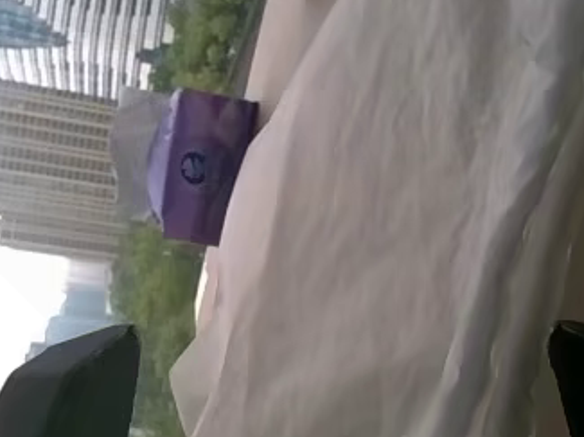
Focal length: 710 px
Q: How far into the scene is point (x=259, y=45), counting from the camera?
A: approx. 50.7 centimetres
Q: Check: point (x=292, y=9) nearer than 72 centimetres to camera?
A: yes
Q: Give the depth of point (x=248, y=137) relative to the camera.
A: approx. 48.3 centimetres
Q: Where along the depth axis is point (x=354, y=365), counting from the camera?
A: approx. 13.6 centimetres
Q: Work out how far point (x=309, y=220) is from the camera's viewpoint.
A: approx. 17.5 centimetres
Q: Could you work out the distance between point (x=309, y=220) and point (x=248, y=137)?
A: approx. 31.5 centimetres
